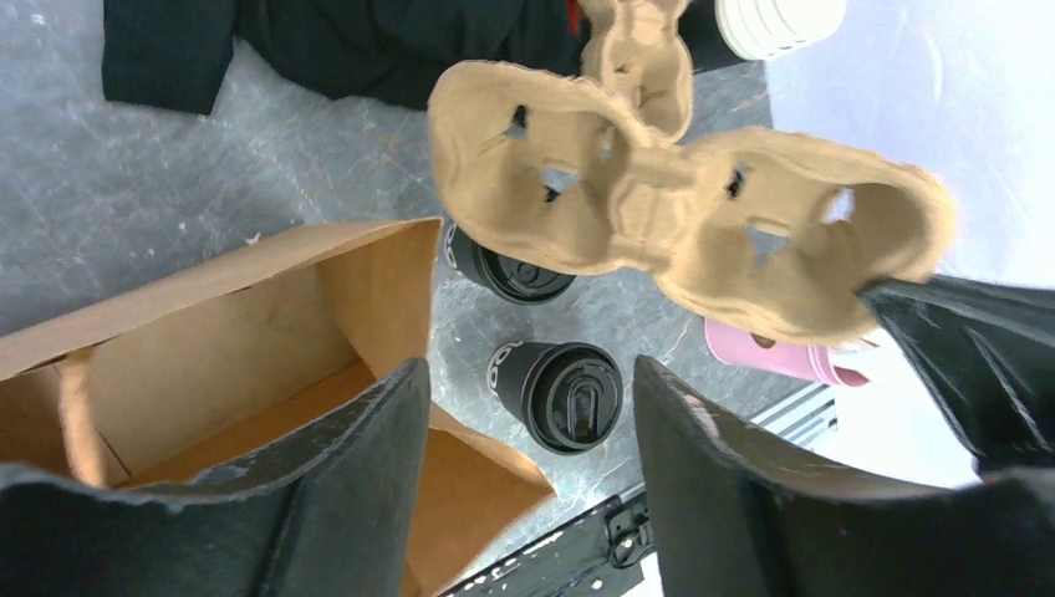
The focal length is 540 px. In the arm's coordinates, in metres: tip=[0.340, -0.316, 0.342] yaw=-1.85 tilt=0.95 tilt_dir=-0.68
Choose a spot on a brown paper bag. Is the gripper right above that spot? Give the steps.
Brown paper bag: pixel (177, 373)
Going straight down, the gripper lands at: (341, 313)
Error right in the image ≈ -0.115 m
Error up in the image ≈ -0.040 m
Image right, in the arm's axes = (cos(yaw), sin(yaw)) = (cos(-1.85), sin(-1.85)) = (-0.276, -0.961)
Image up, in the arm's axes = (-sin(yaw), cos(yaw)) = (0.961, -0.276)
Move = error right · image right + error up · image up = -0.115 · (-0.276, -0.961) + (-0.040) · (0.961, -0.276) = (-0.007, 0.122) m
New position = tip + move = (0.340, -0.316) + (-0.007, 0.122) = (0.333, -0.194) m
Length of the move = √((-0.007)² + 0.122²) = 0.122 m
Lined up (within 0.02 m)? 0.122 ≥ 0.02, so no
